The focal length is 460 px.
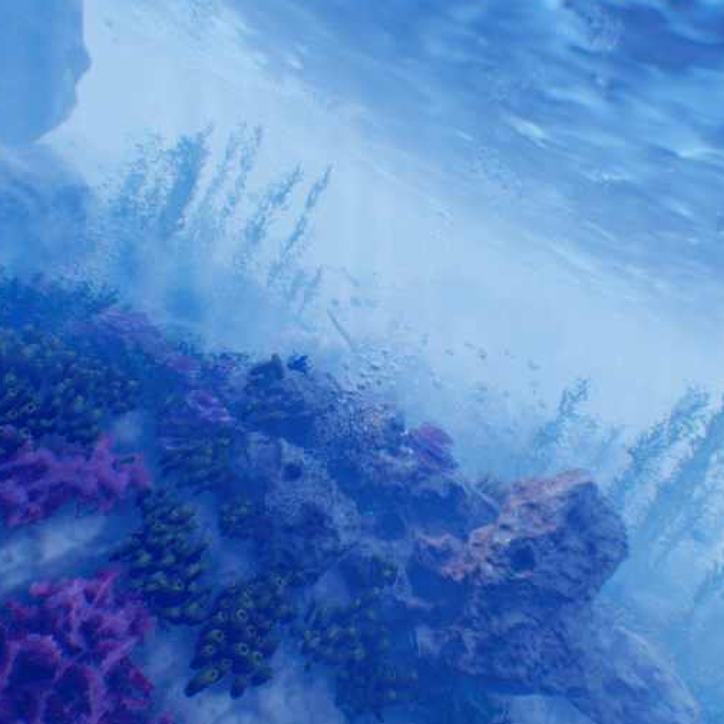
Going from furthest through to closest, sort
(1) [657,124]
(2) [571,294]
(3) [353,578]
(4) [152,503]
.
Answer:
(2) [571,294] > (1) [657,124] > (3) [353,578] > (4) [152,503]

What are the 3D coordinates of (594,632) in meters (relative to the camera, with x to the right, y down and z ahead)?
(4.12, 4.80, 8.10)

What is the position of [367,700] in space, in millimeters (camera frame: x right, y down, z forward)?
(92, 4874, 6685)

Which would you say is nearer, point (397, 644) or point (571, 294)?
point (397, 644)

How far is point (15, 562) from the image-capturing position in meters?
5.75

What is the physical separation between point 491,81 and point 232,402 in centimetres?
1275

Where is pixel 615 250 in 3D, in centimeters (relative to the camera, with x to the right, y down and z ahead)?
(1391, -613, 2467)

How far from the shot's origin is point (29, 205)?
677 inches

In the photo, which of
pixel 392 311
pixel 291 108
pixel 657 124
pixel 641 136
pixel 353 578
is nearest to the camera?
pixel 353 578

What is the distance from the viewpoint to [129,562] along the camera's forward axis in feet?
21.7

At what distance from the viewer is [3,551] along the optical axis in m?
5.75

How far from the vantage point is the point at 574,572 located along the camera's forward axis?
7580mm

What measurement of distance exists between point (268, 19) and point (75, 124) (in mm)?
80382

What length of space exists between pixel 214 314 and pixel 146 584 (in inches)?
637

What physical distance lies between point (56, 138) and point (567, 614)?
1632 inches

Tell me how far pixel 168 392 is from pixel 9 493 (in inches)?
133

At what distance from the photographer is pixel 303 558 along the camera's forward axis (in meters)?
7.79

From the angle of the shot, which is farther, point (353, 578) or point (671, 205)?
point (671, 205)

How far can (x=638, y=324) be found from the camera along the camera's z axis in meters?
45.0

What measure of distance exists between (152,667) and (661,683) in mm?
9949

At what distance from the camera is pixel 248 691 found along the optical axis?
6491 mm

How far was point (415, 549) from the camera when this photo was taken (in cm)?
937

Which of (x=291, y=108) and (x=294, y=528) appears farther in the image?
(x=291, y=108)
